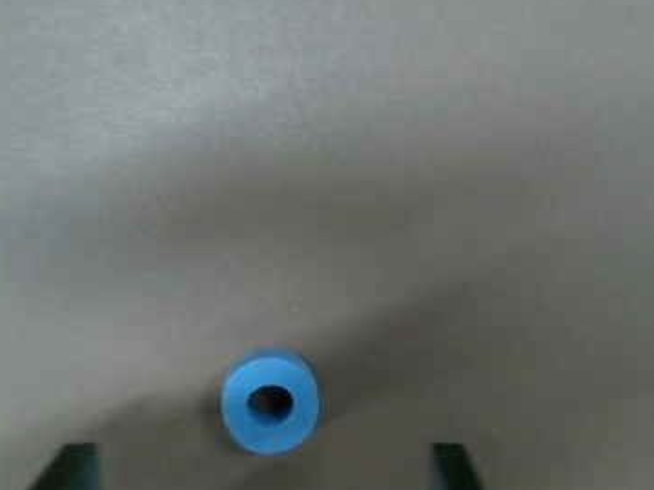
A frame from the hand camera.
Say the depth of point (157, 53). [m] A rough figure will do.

approximately 0.17 m

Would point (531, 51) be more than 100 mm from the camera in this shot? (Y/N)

Y

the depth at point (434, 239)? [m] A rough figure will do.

approximately 0.19 m

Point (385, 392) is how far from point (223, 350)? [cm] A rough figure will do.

approximately 4 cm

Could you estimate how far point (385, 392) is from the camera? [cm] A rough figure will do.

approximately 19 cm

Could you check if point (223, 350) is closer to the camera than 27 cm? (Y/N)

Y

